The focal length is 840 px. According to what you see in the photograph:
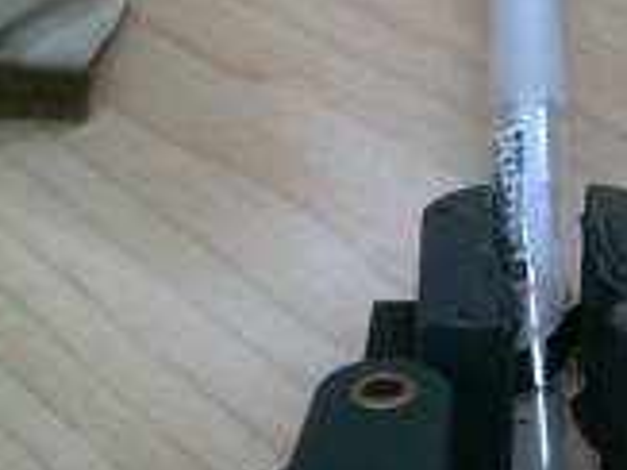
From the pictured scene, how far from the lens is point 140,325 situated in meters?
0.126

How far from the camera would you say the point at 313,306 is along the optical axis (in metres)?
0.122

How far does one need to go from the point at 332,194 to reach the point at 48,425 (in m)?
0.050

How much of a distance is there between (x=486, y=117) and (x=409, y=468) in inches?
3.01

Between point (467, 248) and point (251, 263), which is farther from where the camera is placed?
point (251, 263)

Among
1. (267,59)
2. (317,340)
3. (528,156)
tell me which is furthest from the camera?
(267,59)

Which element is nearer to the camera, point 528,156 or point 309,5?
point 528,156

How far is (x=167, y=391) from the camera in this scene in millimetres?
121

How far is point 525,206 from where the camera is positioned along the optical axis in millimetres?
94

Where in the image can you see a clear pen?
(525, 94)

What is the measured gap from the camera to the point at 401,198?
12.7 centimetres

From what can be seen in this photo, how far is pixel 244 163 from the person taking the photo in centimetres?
13.5

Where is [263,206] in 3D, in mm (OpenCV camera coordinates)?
(-7, -4, 131)

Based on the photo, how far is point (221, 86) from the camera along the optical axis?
142 mm

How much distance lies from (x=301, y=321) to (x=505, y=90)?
43mm

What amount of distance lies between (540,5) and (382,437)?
84mm

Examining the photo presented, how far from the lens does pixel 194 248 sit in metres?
0.130

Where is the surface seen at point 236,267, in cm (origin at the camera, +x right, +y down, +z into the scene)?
(-1.1, 0.5, 12.7)
